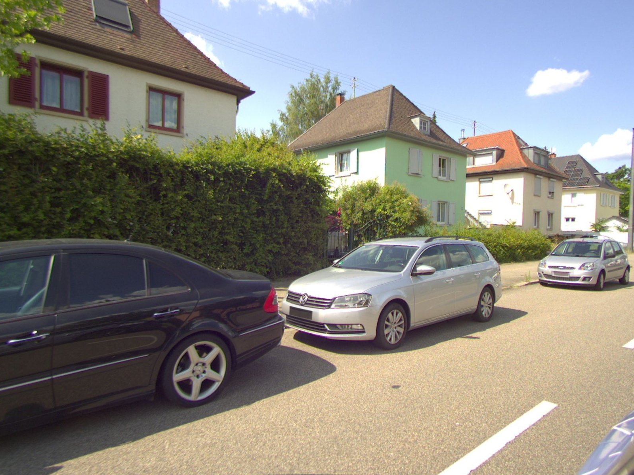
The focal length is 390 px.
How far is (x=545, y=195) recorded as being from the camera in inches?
1473

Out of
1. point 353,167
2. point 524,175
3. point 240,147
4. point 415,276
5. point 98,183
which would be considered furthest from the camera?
point 524,175

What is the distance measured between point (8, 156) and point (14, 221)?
49.4 inches

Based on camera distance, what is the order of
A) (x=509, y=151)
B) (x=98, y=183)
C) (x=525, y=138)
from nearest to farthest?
(x=98, y=183)
(x=509, y=151)
(x=525, y=138)

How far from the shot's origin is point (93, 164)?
7.91 meters

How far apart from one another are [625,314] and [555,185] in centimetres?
3605

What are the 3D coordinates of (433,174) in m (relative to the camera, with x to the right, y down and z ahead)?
(7.55, -3.96, 25.67)

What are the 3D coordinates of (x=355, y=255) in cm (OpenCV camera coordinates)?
(67, 30, 688)

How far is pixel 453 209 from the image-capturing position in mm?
27225

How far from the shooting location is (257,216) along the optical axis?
10.7 metres

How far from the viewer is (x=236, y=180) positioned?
33.9 feet

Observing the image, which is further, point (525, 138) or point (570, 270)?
point (525, 138)

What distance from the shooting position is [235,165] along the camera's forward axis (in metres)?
9.99

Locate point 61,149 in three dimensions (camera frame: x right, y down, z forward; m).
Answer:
(-5.00, -1.66, 7.58)

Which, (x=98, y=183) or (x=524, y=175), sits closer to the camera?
(x=98, y=183)

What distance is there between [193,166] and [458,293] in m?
6.47

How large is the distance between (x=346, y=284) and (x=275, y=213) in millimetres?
5924

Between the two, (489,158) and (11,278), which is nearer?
(11,278)

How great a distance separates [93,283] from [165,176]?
7568 mm

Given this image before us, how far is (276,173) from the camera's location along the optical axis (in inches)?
417

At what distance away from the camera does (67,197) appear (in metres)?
7.66

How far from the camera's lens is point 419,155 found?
79.3 feet

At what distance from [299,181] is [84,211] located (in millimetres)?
5661
